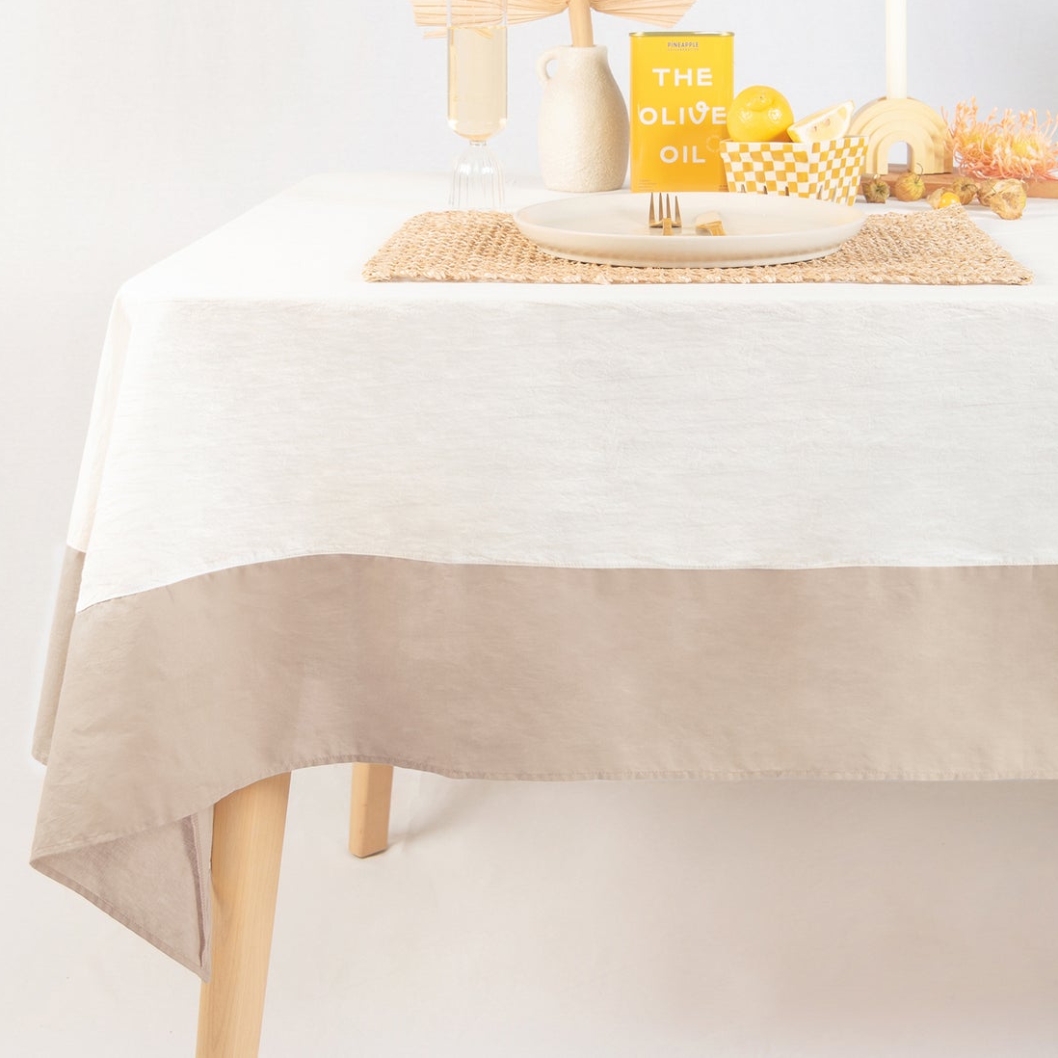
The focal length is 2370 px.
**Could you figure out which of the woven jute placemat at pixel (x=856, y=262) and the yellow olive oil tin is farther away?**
yellow olive oil tin

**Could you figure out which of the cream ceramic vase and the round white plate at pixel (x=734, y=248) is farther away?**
cream ceramic vase

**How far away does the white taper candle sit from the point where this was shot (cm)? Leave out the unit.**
203

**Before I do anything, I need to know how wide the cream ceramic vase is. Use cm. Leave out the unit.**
8

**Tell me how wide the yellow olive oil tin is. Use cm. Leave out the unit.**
8

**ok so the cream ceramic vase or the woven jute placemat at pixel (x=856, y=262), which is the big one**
woven jute placemat

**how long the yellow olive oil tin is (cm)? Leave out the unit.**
14

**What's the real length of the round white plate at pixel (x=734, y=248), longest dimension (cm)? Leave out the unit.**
25

